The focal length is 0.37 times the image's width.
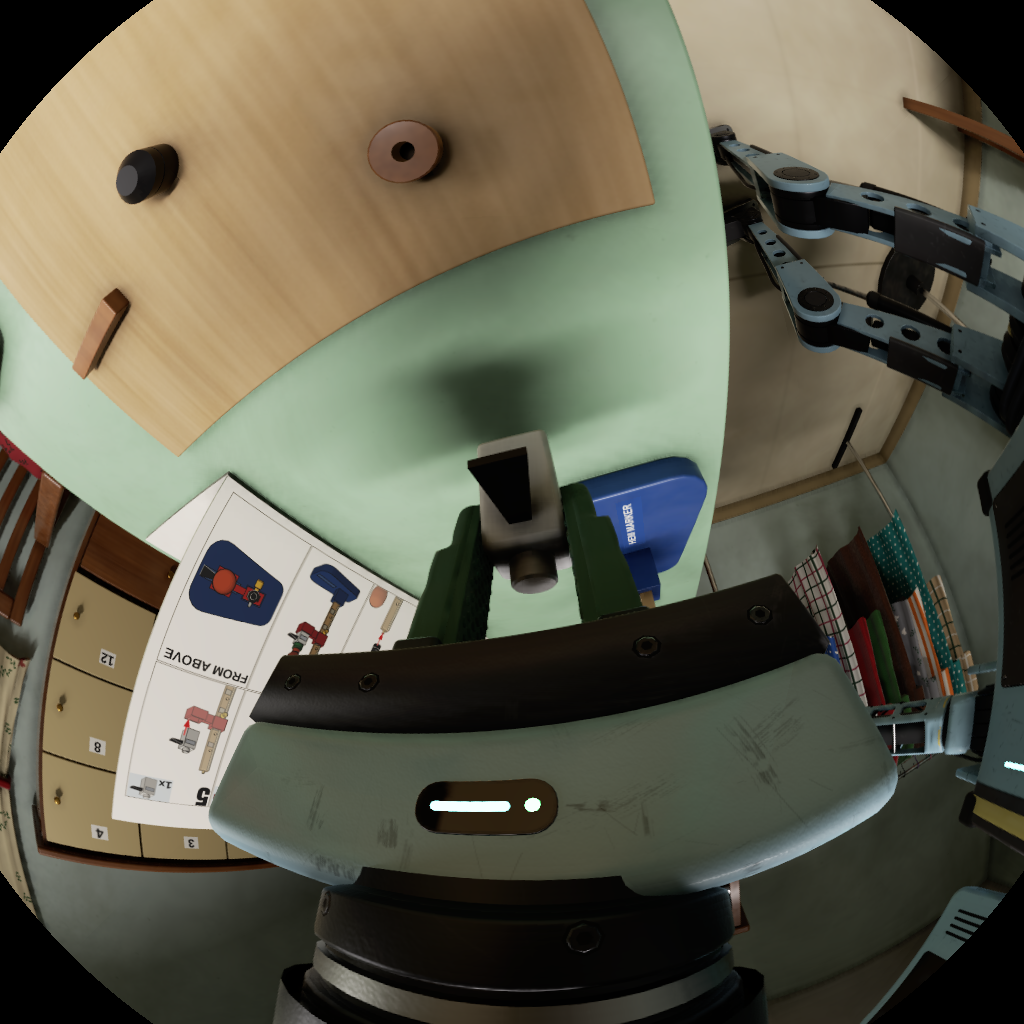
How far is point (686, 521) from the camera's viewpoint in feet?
0.89

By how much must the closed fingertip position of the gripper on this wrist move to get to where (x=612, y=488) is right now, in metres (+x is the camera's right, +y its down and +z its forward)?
(0.059, -0.017, 0.084)

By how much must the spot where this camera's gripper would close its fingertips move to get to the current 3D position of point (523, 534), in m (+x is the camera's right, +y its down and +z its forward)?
(-0.002, 0.006, -0.026)

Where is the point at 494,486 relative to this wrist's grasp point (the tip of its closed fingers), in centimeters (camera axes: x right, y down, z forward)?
(-1.1, -0.9, -3.7)

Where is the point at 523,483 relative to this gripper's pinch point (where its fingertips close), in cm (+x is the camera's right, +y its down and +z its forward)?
(-0.2, -1.0, -3.7)

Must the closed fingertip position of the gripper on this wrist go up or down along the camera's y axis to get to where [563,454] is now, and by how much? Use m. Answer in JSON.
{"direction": "up", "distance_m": 0.037}

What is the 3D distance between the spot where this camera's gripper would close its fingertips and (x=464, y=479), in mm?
96

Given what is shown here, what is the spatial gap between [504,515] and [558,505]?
0.064 ft

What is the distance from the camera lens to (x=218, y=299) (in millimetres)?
107

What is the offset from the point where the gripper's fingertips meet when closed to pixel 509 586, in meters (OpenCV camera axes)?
(-0.009, 0.076, 0.235)

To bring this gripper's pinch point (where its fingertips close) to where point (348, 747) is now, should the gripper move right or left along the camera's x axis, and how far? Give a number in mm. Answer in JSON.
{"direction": "left", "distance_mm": 33}

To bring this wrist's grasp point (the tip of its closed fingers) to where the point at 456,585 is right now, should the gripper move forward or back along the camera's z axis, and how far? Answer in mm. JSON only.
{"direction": "back", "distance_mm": 46}

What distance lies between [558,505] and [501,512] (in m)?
0.02

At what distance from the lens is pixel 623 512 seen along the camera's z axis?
25.1cm

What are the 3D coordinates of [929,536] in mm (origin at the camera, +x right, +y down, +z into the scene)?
(2256, 132, 1123)

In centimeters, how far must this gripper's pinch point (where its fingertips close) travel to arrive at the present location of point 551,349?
8.0

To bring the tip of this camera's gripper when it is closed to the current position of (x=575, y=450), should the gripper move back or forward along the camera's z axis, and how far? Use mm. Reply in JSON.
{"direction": "forward", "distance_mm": 73}

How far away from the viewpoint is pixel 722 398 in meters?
0.20

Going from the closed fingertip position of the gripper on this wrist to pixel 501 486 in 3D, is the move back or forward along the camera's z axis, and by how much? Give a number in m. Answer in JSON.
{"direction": "back", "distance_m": 0.036}

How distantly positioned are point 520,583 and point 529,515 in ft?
0.08
